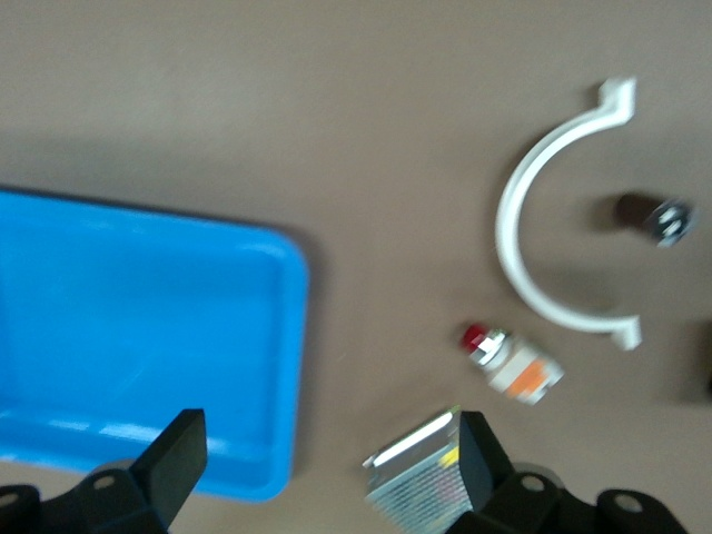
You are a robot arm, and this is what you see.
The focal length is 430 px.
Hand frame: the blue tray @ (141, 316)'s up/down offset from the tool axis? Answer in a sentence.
For the arm to point straight at the blue tray, its up/down shift in the gripper's own frame is 0.003m up.
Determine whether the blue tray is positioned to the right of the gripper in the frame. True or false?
False.
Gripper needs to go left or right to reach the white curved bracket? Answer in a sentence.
From the hand's current position, the white curved bracket is to the right.
